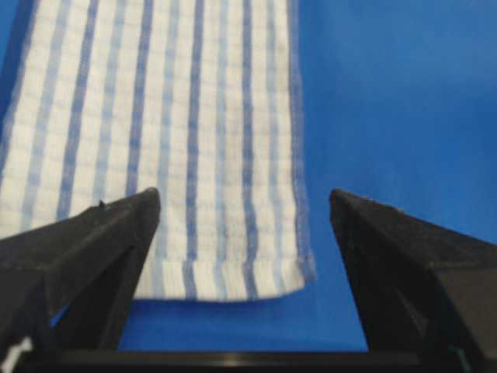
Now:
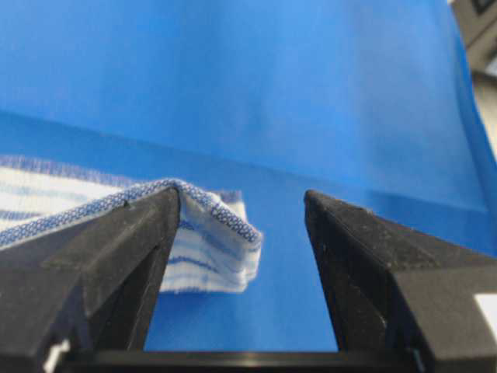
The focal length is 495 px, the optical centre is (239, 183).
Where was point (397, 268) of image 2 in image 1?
on the gripper
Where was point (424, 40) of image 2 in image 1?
out of view
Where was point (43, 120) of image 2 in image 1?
out of view
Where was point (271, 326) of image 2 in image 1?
[340, 11]
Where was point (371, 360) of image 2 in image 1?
on the gripper
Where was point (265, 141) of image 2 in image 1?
out of view
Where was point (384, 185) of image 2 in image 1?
out of view
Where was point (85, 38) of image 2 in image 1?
out of view
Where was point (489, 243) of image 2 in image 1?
out of view
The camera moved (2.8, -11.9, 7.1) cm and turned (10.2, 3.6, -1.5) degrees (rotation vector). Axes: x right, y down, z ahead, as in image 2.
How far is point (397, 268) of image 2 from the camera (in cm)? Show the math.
Same point in image 1: it moves with the camera, so can't triangulate
Estimated depth ≈ 9.5 cm
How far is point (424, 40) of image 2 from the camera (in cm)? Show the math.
Same point in image 1: out of view, so can't triangulate
Estimated depth ≈ 41.9 cm
